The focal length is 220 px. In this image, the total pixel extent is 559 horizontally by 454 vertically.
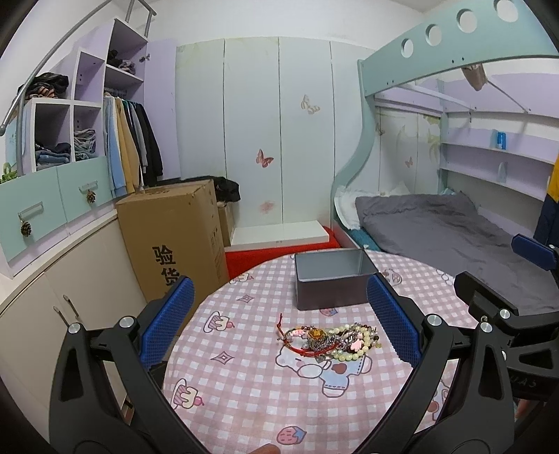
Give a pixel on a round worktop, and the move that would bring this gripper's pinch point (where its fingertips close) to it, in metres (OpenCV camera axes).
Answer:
(245,395), offset (-0.044, 0.187, 0.064)

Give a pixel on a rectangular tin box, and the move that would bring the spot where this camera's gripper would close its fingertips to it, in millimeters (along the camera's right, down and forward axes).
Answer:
[332, 281], offset (83, 72, 198)

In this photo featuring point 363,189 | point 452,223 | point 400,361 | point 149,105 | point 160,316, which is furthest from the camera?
point 363,189

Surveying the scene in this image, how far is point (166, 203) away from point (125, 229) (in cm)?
28.2

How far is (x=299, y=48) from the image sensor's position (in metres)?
1.224

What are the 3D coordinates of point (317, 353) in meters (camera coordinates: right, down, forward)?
(0.051, 0.191, 0.250)

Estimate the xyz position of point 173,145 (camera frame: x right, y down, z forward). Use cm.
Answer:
(-73.9, -48.0, 130.2)

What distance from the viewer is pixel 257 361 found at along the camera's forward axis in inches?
9.79

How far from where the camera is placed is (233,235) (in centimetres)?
145.1

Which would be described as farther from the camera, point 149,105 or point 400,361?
point 149,105

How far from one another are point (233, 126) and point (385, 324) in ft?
4.911

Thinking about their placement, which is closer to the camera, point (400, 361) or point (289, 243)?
point (400, 361)

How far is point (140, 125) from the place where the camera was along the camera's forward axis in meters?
1.048

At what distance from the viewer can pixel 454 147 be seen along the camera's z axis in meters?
1.375

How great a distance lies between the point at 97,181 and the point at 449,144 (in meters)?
2.521

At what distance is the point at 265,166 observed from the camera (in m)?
1.486

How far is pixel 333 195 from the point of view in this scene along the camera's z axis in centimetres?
156.4

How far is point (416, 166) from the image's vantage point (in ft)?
5.138

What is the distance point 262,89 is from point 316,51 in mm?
520

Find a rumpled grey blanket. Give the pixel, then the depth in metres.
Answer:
[447,231], 0.963 metres
